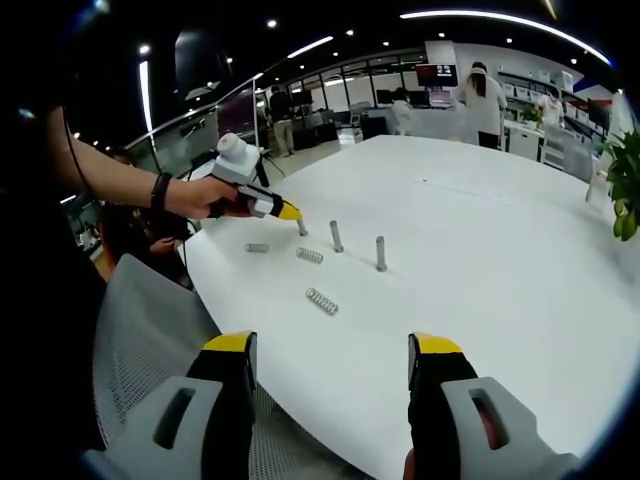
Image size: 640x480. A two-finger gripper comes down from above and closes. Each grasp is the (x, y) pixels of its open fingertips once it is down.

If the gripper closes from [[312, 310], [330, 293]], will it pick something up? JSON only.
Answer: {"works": true}

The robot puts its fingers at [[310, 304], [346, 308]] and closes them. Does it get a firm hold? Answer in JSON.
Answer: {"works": false, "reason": "slips"}

